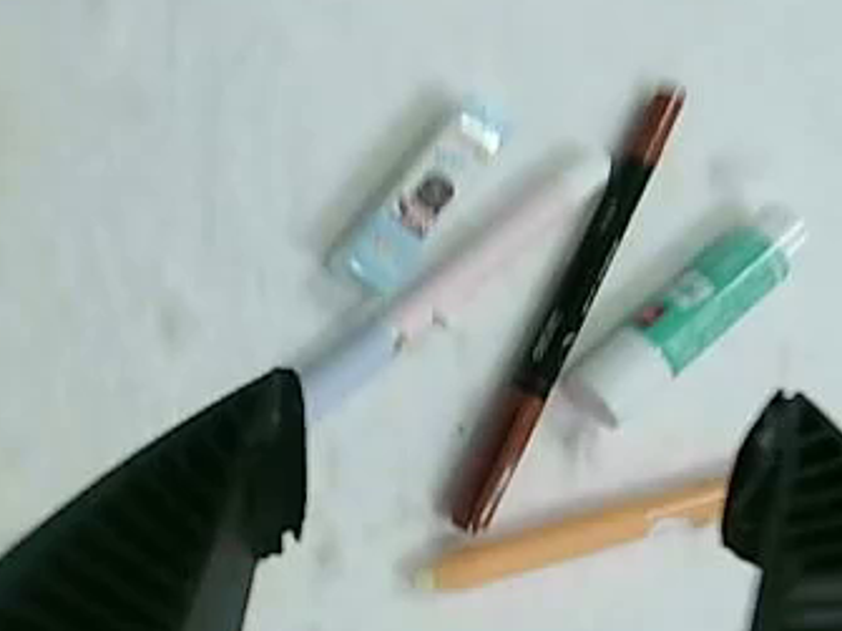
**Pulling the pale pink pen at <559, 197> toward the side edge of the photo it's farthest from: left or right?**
Left

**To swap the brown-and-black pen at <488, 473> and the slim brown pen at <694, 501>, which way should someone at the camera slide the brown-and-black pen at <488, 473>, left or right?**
Right

